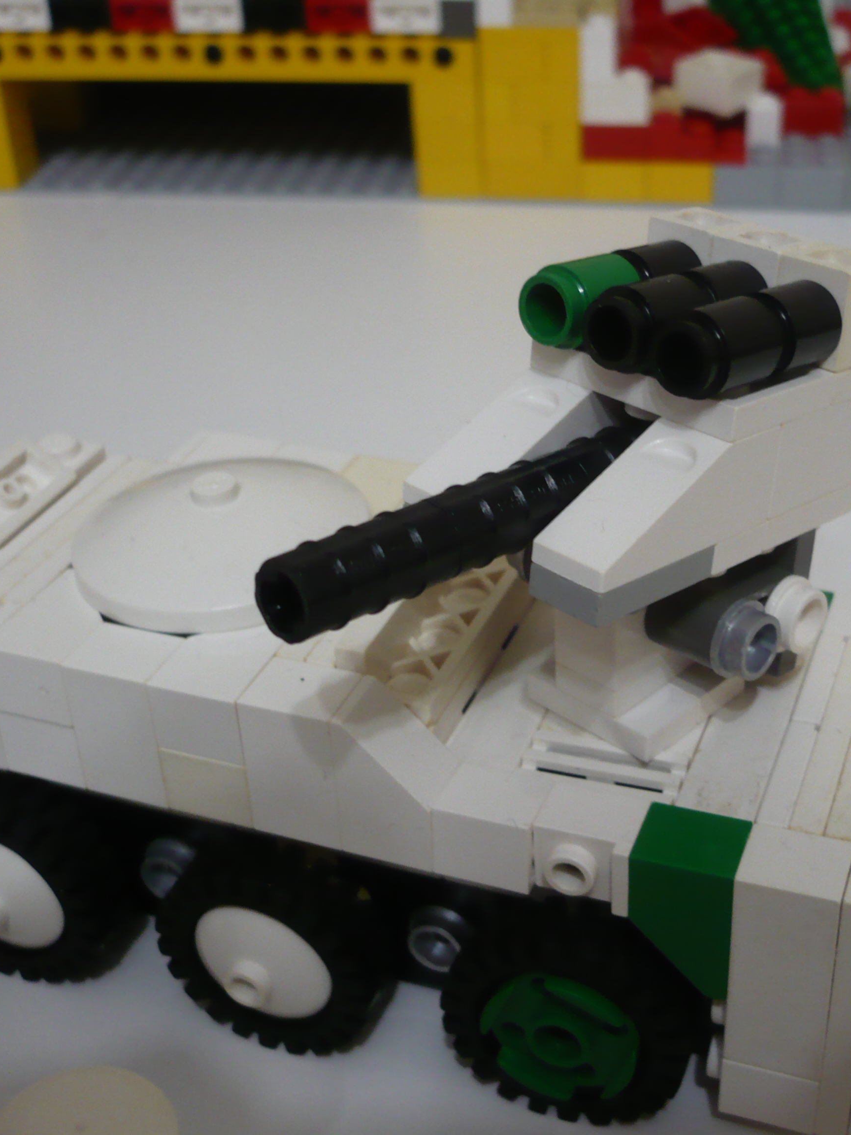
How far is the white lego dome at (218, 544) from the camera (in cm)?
16.6
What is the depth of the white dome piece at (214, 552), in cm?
16.6
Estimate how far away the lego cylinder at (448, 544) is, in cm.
13.3
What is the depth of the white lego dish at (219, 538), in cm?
16.6
